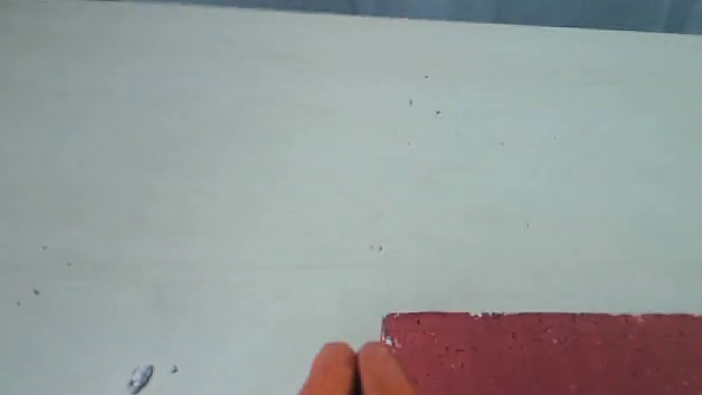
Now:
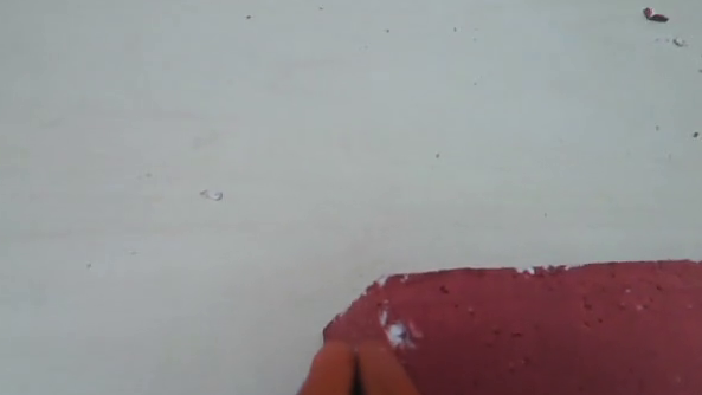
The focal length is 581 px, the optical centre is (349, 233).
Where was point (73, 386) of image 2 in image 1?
[281, 357]
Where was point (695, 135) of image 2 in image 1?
out of view
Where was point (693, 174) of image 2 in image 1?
out of view
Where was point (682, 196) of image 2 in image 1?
out of view
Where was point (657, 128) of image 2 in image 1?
out of view
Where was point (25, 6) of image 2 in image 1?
[271, 161]
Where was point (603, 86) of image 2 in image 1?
[662, 179]
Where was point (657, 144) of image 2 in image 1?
out of view
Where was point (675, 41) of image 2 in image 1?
out of view
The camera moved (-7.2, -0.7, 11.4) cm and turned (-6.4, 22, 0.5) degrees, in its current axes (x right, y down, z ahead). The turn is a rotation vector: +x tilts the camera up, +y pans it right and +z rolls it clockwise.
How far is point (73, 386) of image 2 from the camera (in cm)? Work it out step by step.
In image 1: (281, 357)
Lens distortion: small
Corrected for the turn = (281, 357) rotated by (6.4, -22, -0.5) degrees = (36, 303)
Parallax in y = 303 - 386 = -83 px
Pixels from centre = 303 - 233 = 70 px
Depth = (focal length * move down - pixels from centre * move ahead) / parallax = (581 * (-0.7) - 70 * 11.4) / (-83) = (-406.7 - 798) / (-83) = -1204.7 / (-83) = 14.5 cm
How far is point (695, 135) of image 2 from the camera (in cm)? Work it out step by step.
In image 1: out of view, so can't triangulate
Depth by eye ~ 26.8 cm
